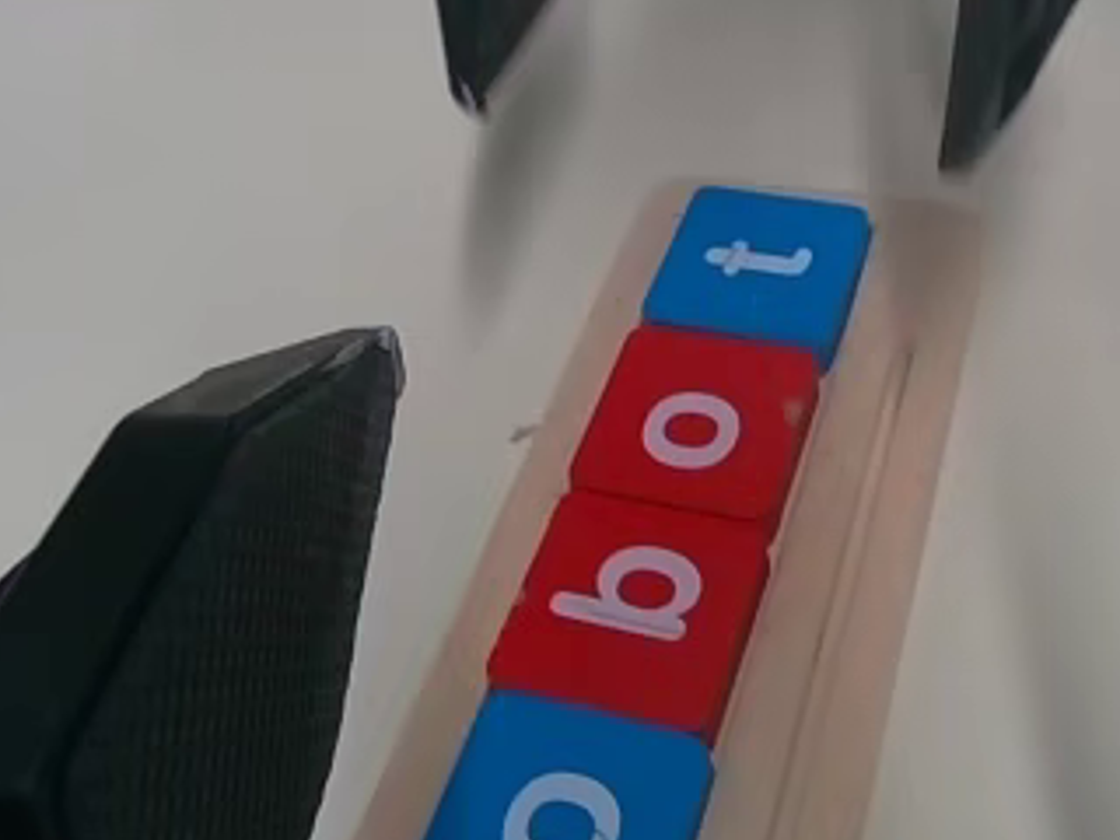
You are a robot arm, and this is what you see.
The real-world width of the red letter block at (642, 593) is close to 3.0 cm.
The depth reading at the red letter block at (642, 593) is 18.2 cm.
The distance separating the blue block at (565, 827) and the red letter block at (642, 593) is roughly 3.1 cm.
